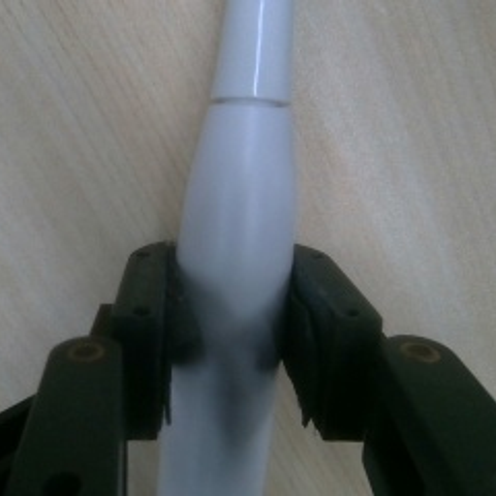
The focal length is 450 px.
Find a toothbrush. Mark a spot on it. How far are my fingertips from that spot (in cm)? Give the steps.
Where the fingertips would meet: at (218, 274), depth ≈ 11.2 cm
Toothbrush: at (240, 201), depth ≈ 7.8 cm
Ahead = object depth − fingertip depth = 7.8 − 11.2 = -3.4 cm
Right of the fingertips ≈ 0.1 cm
Down from the fingertips ≈ -1.5 cm
Straight-line distance = √(ahead² + right² + down²) = √((-3.4)² + 0.1² + (-1.5)²) = 3.7 cm
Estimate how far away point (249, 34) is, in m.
0.074
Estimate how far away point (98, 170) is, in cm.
10.4
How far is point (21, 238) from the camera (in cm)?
10.9
